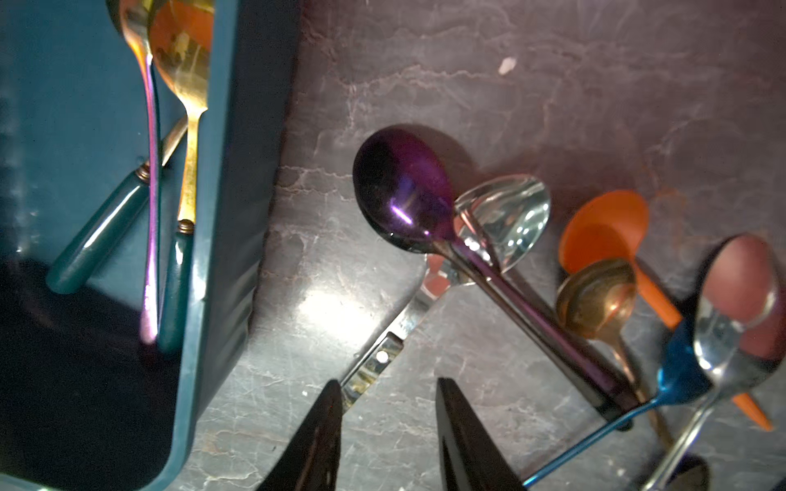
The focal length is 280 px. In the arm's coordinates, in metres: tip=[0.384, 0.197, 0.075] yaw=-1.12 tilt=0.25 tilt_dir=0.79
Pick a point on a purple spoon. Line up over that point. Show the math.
Purple spoon: at (404, 187)
Spot straight below the gripper: (399, 310)
Offset right in the picture ≈ 0.002 m
Offset up in the picture ≈ 0.064 m
Picture right, in the arm's axes = (cos(yaw), sin(yaw)) = (cos(-1.12), sin(-1.12)) = (0.436, -0.900)
Picture up, in the arm's axes = (-sin(yaw), cos(yaw)) = (0.900, 0.436)
Move = offset right × picture right + offset up × picture up = 0.002 × (0.436, -0.900) + 0.064 × (0.900, 0.436) = (0.058, 0.026) m
Target = tip + move = (0.384, 0.197) + (0.058, 0.026) = (0.442, 0.223) m
Distance to move = √(0.058² + 0.026²) = 0.064 m
Lined up to begin with (within 0.02 m)? 0.064 ≥ 0.02, so no
